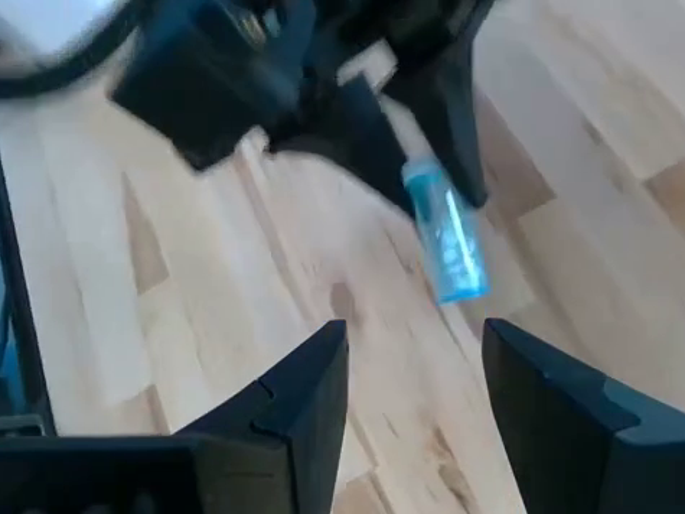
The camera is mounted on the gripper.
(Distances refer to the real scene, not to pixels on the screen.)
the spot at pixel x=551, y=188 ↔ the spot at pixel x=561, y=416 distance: 24.6 cm
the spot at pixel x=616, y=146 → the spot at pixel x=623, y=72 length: 5.2 cm
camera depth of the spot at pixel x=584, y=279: 26.3 cm
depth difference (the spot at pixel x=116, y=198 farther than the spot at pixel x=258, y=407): 34.4 cm
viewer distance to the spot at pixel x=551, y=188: 28.3 cm
